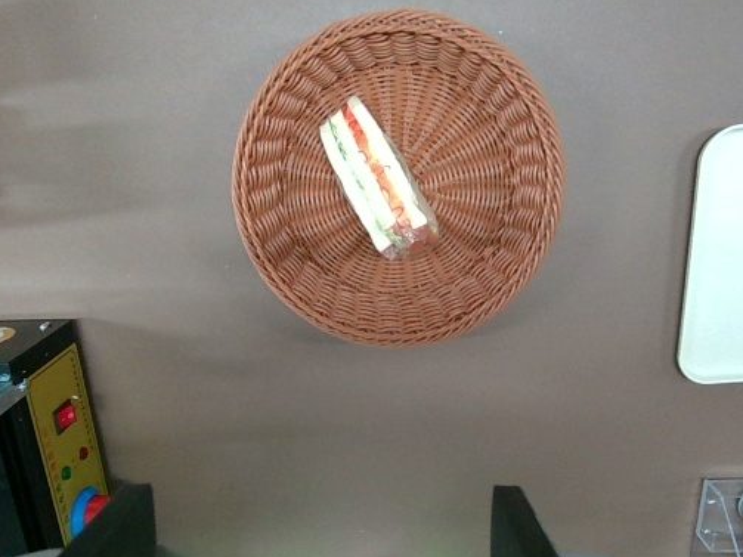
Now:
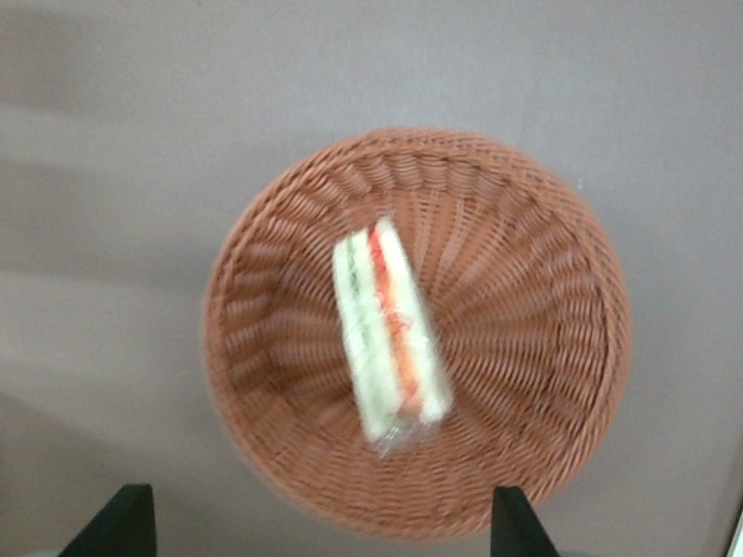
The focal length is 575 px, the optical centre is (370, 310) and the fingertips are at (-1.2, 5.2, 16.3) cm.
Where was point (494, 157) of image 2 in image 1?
[423, 21]
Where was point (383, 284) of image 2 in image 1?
[363, 143]
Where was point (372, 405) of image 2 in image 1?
[375, 227]
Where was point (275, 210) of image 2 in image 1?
[268, 110]
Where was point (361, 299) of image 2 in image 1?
[350, 159]
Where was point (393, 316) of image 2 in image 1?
[376, 162]
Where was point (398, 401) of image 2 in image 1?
[393, 218]
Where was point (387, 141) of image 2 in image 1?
[339, 31]
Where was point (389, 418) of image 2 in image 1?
[388, 233]
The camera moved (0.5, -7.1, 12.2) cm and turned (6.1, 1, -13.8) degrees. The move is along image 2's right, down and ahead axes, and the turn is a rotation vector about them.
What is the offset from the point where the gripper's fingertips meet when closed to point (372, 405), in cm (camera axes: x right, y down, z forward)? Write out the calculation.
Same point in image 1: (375, 227)
Lens distortion: small
Without the rotation = (375, 227) rotated by (-6.1, -1, 13.8) degrees = (377, 291)
Disparity in y = 291 - 405 = -114 px
Pixels from centre = 291 - 310 = -19 px
Depth = (focal length * move down - pixels from centre * move ahead) / disparity = (575 * (-7.1) - (-19) * 12.2) / (-114) = (-4082.5 - (-231.8)) / (-114) = -3850.7 / (-114) = 33.8 cm
Right of the camera = (x - centre x) * depth / focal length = (372 - 370) * 33.8 / 575 = 0.1 cm
Down from the camera = (y - centre y) * depth / focal length = (405 - 310) * 33.8 / 575 = 5.6 cm
From the fingertips = (right, down, depth) - fingertips = (0.1, 5.6, 33.8) - (-1.2, 5.2, 16.3) = (1.3, 0.4, 17.5) cm
Between the fingers? no
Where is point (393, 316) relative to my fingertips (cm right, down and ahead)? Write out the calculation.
Same point in image 1: (376, 162)
Lens distortion: small
Without the rotation = (376, 162) rotated by (-6.1, -1, 13.8) degrees = (393, 230)
Disparity in y = 230 - 316 = -86 px
Pixels from centre = 230 - 310 = -80 px
Depth = (focal length * move down - pixels from centre * move ahead) / disparity = (575 * (-7.1) - (-80) * 12.2) / (-86) = (-4082.5 - (-976)) / (-86) = -3106.5 / (-86) = 36.1 cm
Right of the camera = (x - centre x) * depth / focal length = (393 - 370) * 36.1 / 575 = 1.4 cm
Down from the camera = (y - centre y) * depth / focal length = (316 - 310) * 36.1 / 575 = 0.4 cm
From the fingertips = (right, down, depth) - fingertips = (1.4, 0.4, 36.1) - (-1.2, 5.2, 16.3) = (2.6, -4.8, 19.8) cm
Between the fingers? no
